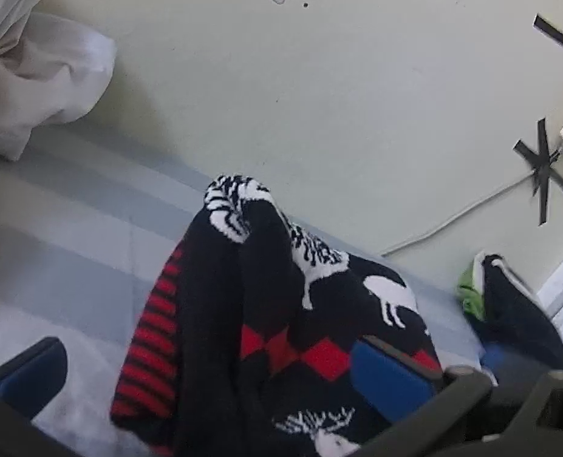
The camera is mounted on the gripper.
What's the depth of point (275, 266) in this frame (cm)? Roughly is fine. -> 21
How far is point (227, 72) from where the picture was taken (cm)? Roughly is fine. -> 53
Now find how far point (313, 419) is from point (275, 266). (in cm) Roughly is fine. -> 8
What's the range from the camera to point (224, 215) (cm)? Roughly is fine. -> 22
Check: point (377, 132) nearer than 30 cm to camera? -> Nope
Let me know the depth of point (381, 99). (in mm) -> 588
